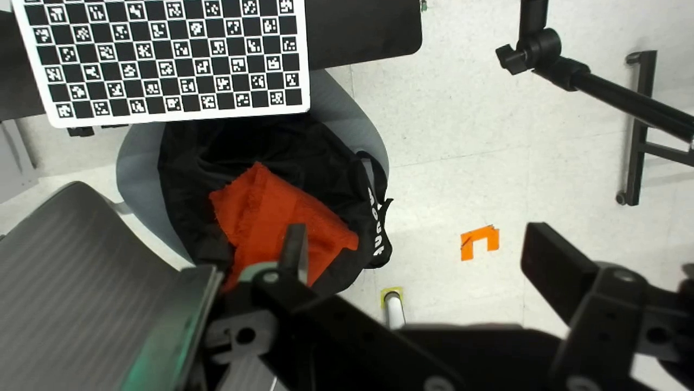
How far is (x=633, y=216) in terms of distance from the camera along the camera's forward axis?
1.628m

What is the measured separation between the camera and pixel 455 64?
51.66 inches

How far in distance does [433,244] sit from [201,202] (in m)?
1.077

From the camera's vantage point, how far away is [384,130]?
136.5 centimetres

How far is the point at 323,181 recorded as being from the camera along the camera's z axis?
0.707m

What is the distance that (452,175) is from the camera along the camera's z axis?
1459mm

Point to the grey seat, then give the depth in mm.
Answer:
(138, 174), 765 mm

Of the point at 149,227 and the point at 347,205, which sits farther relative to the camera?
the point at 149,227

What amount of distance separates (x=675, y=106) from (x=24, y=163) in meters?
2.189

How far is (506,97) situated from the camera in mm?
1376

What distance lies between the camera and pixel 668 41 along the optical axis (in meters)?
1.367

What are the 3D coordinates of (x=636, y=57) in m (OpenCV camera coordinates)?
(0.960, -0.455, 1.320)

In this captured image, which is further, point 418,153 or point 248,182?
point 418,153

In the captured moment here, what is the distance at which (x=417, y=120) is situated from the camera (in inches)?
53.84

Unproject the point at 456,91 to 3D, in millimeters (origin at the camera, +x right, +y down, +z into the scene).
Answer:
(371, -351, 1346)

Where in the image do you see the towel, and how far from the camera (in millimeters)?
(265,206), 595 millimeters

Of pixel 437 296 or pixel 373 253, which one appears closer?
pixel 373 253

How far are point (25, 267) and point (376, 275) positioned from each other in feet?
3.956

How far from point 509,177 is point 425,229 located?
36.6 centimetres
